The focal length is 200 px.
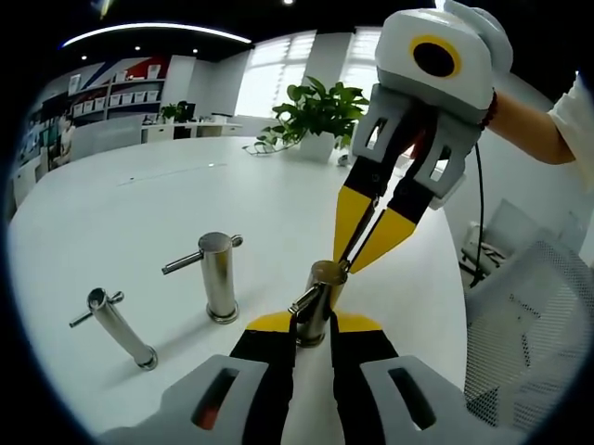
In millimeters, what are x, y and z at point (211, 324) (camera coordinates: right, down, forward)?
(-71, 69, 113)

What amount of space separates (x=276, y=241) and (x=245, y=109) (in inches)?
161.99

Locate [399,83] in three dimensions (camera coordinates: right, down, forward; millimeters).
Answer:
(57, -91, 91)

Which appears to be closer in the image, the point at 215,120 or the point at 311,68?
the point at 311,68

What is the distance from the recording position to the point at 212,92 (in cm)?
370.5

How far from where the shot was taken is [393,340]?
13.2cm

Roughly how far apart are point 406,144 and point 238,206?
0.239m

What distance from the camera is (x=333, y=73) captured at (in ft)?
6.978

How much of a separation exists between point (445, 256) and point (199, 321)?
368 millimetres

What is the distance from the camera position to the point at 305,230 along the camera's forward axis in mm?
260

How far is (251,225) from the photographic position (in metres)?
0.240

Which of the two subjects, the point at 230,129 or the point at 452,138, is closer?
the point at 452,138

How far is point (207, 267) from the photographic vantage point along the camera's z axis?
9.4 cm

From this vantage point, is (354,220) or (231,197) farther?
(231,197)

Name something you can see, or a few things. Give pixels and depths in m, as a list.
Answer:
- cotter pin [200,257]: 0.089 m

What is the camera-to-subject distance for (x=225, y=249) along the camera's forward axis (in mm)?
93

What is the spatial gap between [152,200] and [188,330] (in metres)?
0.234

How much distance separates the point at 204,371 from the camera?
0.045 metres
